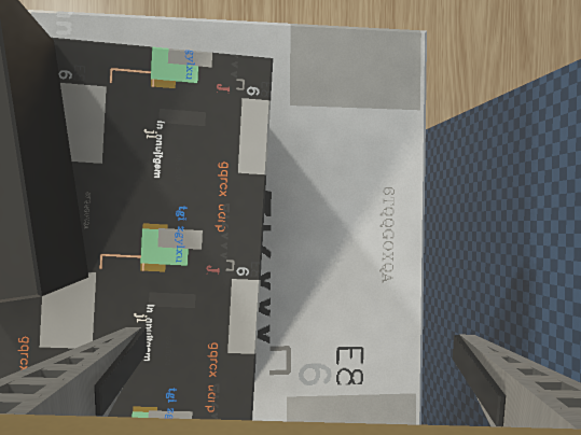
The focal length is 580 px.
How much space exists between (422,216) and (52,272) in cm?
22.1

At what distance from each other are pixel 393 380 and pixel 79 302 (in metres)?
0.191

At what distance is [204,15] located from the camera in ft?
4.128

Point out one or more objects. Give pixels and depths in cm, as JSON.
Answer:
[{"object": "box", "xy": [142, 239], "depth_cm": 21.8}]

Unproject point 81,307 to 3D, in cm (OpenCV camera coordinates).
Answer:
(-7.8, 3.3, 21.5)

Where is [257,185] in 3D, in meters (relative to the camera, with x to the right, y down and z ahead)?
(-0.013, -0.012, 0.224)

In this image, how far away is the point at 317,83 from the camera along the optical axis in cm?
32.9

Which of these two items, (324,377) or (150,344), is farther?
(324,377)

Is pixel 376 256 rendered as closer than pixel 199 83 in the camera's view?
No

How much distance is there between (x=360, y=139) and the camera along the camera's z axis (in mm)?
332

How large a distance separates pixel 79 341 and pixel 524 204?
1.316 ft

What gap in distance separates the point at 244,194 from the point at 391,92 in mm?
148

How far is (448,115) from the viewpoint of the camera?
132.5 centimetres

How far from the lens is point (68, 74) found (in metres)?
0.216

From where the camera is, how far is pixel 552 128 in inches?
18.13

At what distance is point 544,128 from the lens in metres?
0.471

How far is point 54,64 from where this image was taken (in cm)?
21.0
